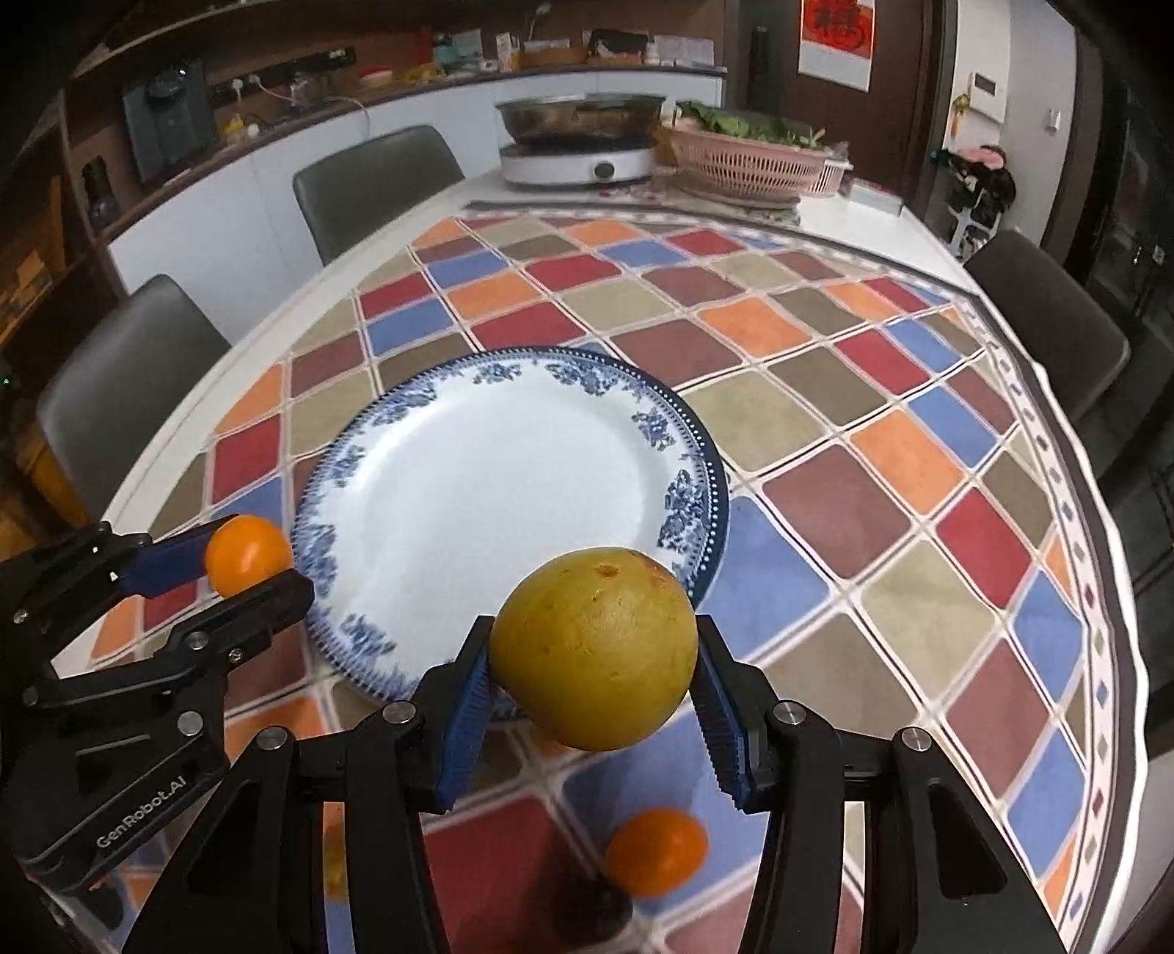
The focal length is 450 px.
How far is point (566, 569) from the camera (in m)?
0.096
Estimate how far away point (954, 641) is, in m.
0.164
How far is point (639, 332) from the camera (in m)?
0.304
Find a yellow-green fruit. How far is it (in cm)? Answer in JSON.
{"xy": [594, 646], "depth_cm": 8.5}
